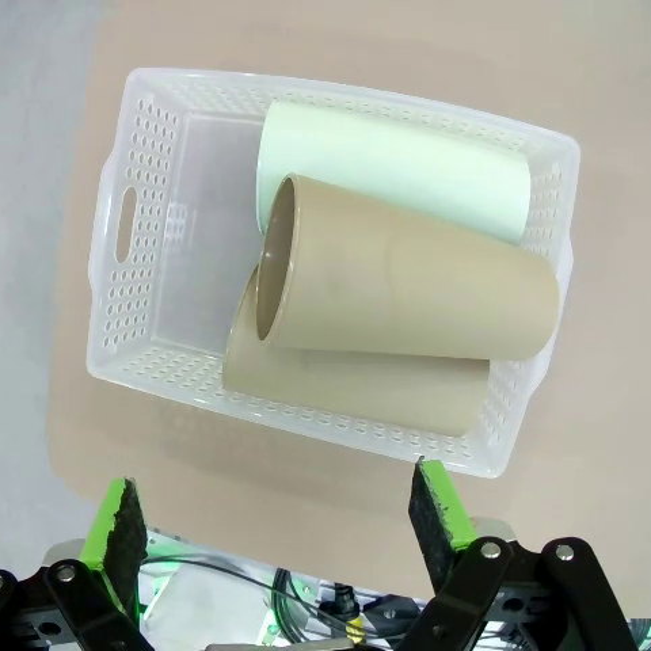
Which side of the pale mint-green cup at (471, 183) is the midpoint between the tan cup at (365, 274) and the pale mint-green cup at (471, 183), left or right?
left
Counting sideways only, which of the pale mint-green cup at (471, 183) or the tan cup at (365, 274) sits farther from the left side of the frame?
the pale mint-green cup
